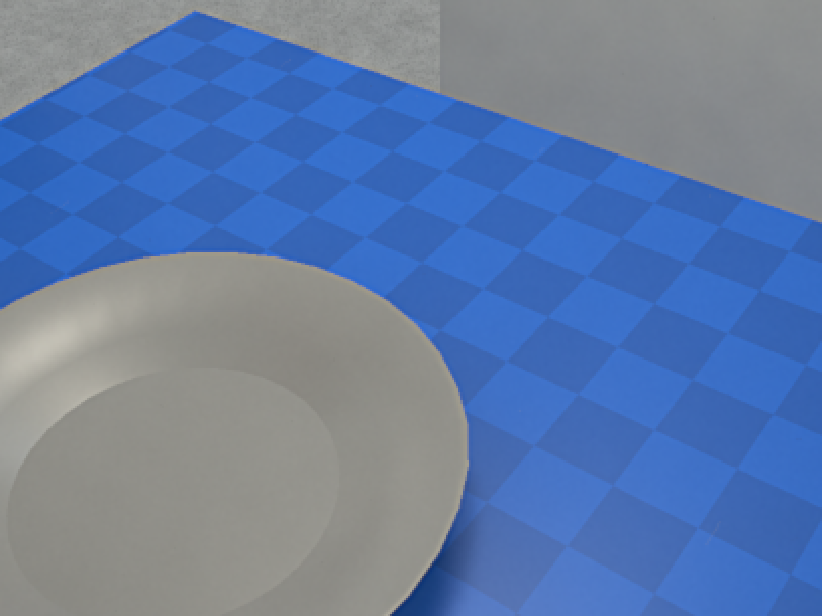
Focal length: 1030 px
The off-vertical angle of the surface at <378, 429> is 62 deg.
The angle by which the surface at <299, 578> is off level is 22 deg.
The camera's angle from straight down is 49 deg.
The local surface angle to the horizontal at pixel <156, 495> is 0 deg.
